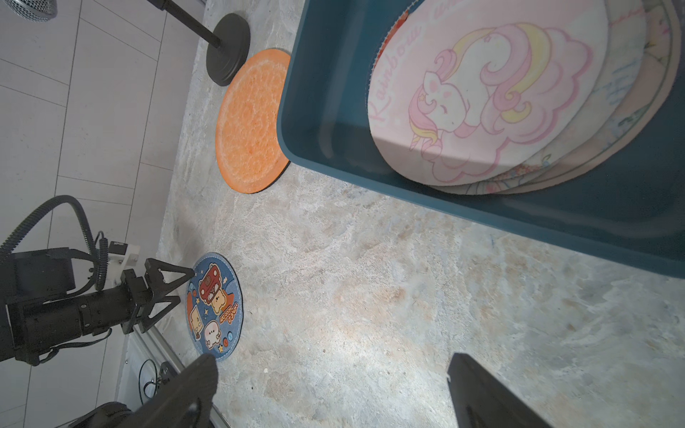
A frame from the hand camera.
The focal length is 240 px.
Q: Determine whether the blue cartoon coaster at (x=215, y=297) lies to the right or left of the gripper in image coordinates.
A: left
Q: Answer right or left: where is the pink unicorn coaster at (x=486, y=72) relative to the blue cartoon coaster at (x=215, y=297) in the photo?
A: right
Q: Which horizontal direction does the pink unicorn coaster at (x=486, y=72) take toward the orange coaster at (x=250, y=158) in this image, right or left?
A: left
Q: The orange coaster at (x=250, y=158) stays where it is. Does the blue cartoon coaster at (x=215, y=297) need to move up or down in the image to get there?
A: up
